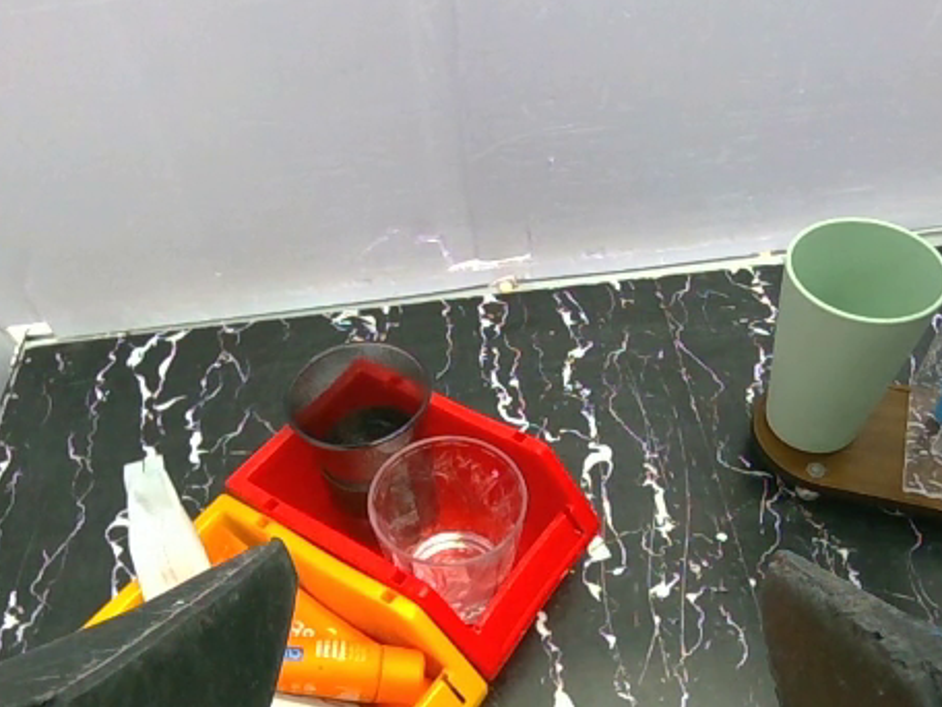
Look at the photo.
**Question:** From the camera's viewpoint, should the green cup at x=866, y=286 be moved right or left to close the sideways gap to the dark cup at x=356, y=402?
(A) left (B) right
**Answer:** (A) left

**Question:** Should a stitched panorama frame go on the right or left edge to reveal more space on the dark cup at x=356, y=402's side of the gripper?
(A) left (B) right
**Answer:** (A) left

**Question:** Which direction in the picture, right or left, would the green cup at x=866, y=286 travel if it were pushed directly toward the gripper?
(A) right (B) left
**Answer:** (B) left

